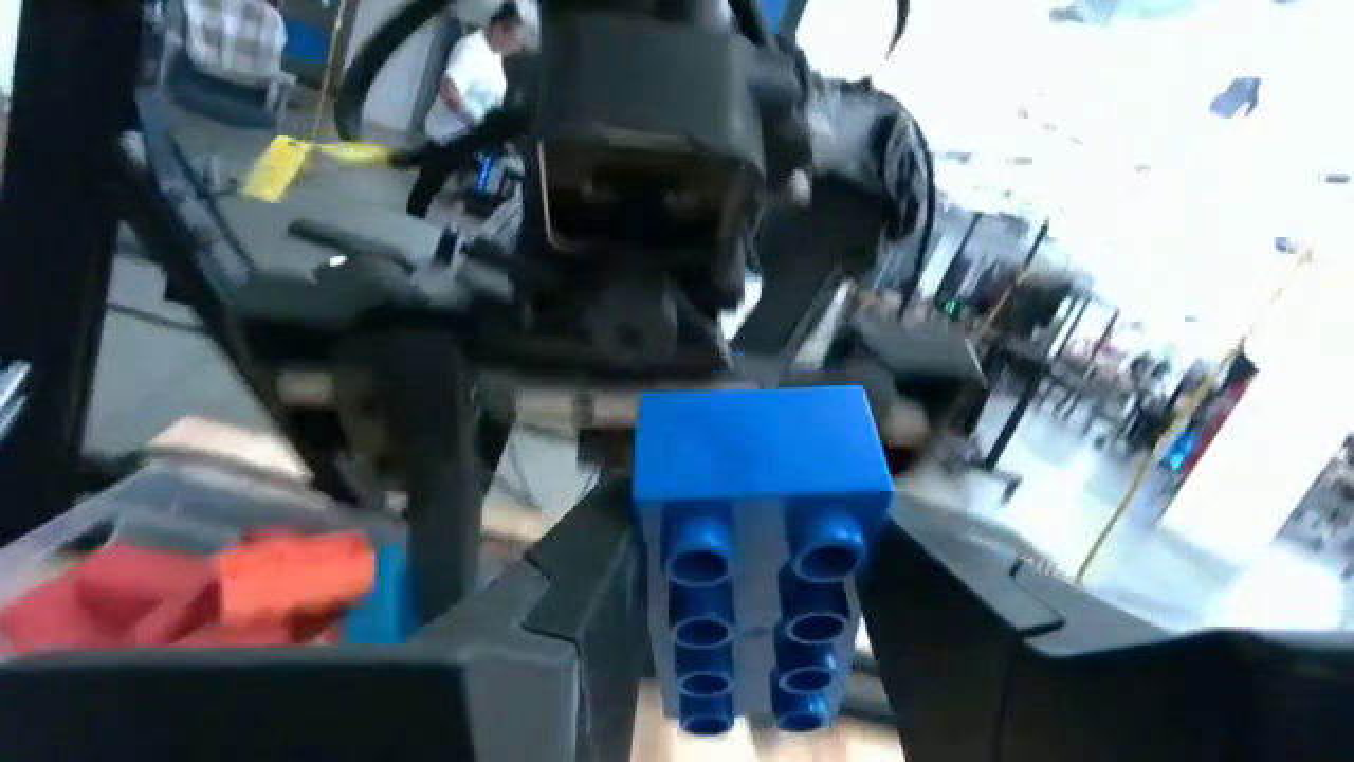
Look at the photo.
If the true camera distance of the orange block near (x=307, y=572) were mistakenly recorded as the distance of the glossy blue plastic toy brick near (x=764, y=485), would the recorded value for the glossy blue plastic toy brick near (x=764, y=485) be too low or too high?
too high
If the glossy blue plastic toy brick near (x=764, y=485) were in the middle of the frame, which direction, left or right, would the camera turn to put the orange block near (x=307, y=572) there instead?
left
Which of the orange block near (x=307, y=572) or the glossy blue plastic toy brick near (x=764, y=485) could be slid left, as the camera sees it, without getting any closer to the other?
the orange block
